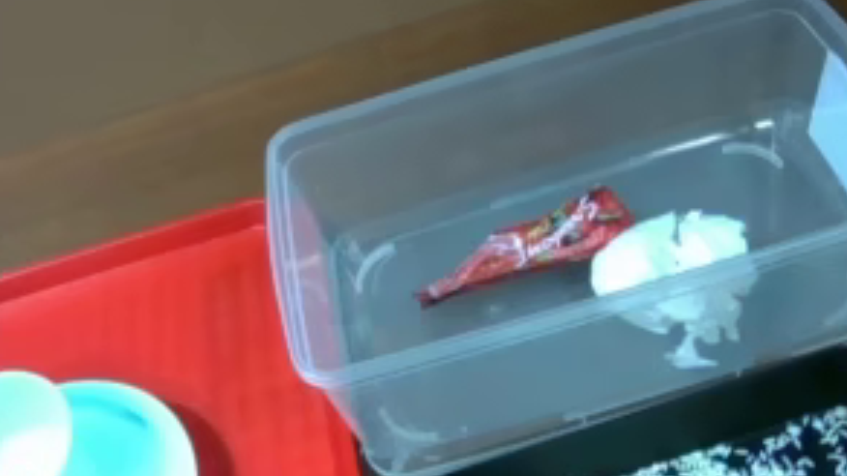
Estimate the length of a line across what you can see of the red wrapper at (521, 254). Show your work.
Actual span: about 13.2 cm
Endpoints: (418, 300), (625, 209)
Span in the image = sqrt((625 - 418)^2 + (300 - 209)^2) = 226 px
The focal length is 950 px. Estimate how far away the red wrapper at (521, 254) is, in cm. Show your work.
Distance from the camera = focal length * actual span / span in the image = 950 * 13.2 / 226 = 55.5 cm
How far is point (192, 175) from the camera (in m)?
0.680
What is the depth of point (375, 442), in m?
0.482
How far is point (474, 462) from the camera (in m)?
0.490
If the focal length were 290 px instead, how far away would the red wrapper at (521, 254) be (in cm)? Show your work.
Distance from the camera = focal length * actual span / span in the image = 290 * 13.2 / 226 = 16.9 cm
